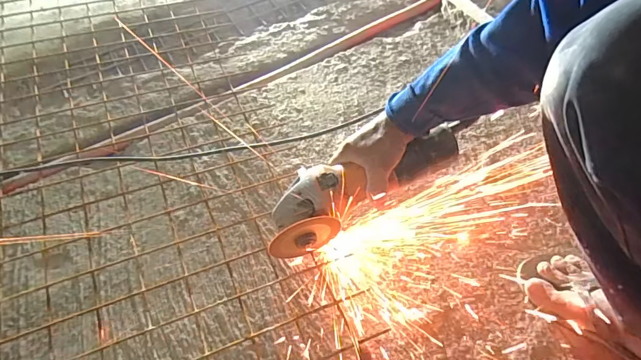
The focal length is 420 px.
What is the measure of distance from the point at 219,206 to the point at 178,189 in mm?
81

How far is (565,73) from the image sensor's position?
1.051 feet

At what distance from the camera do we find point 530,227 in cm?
63.5

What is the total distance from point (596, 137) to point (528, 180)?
413 mm

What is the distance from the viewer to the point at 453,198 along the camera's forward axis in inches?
25.74

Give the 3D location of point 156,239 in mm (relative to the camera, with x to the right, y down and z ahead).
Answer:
(-258, 93, 660)

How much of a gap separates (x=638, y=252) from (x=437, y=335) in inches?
10.52

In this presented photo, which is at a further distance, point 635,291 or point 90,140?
point 90,140

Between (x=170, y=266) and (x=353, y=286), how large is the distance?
276mm

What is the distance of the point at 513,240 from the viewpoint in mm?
627

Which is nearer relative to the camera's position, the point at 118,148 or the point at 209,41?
the point at 118,148

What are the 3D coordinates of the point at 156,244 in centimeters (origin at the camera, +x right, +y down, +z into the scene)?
(-25.6, 10.0, 65.5)

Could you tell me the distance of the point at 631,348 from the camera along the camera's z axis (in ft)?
1.66

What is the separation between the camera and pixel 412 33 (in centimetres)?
91.4

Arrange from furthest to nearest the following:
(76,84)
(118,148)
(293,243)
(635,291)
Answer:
(76,84) > (118,148) > (293,243) > (635,291)

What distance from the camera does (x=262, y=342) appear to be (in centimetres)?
56.3

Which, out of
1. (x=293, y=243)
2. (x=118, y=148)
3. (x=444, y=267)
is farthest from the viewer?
(x=118, y=148)

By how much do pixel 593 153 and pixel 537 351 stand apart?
34.7 cm

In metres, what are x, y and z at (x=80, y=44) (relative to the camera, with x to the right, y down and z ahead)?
(-0.495, -0.278, 0.862)

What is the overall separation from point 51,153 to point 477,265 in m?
0.75

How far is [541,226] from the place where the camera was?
0.64 metres

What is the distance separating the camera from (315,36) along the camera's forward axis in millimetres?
915

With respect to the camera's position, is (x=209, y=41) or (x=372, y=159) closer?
(x=372, y=159)
